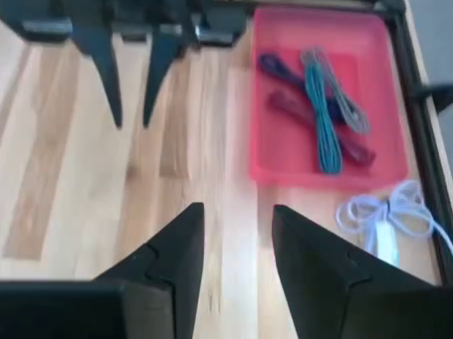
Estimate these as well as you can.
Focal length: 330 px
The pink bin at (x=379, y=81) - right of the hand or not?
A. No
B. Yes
B.
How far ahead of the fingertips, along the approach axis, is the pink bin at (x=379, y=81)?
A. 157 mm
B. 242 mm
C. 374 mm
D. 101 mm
C.
